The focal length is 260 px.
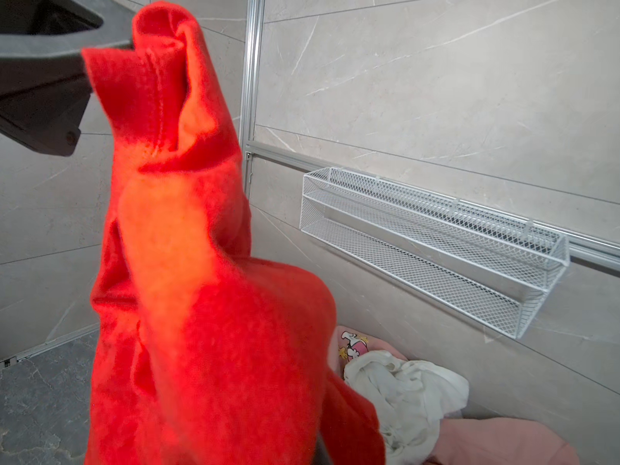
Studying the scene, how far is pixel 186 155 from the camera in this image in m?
0.08

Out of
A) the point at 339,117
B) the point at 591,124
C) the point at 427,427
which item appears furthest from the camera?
the point at 339,117

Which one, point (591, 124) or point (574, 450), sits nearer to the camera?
point (591, 124)

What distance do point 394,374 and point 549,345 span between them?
0.830 feet

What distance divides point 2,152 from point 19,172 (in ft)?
0.13

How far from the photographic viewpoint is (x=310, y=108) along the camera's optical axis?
2.232 feet

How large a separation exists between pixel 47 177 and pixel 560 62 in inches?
35.88

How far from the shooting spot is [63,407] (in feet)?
1.44

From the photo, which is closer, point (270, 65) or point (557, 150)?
point (557, 150)

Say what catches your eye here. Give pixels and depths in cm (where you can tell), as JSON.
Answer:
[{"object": "cloth", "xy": [198, 282]}, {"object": "crumpled white garment", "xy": [407, 398], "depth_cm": 46.8}]

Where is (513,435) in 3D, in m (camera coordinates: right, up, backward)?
(0.348, -0.328, -0.489)

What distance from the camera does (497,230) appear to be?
1.536 ft

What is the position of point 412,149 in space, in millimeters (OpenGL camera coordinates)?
(204, 157, -550)

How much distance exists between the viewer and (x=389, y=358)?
1.683 ft

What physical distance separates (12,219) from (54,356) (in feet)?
0.95

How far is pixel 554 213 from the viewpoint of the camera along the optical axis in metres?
0.44

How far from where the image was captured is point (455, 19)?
0.47 metres

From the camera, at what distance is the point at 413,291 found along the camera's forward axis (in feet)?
1.97
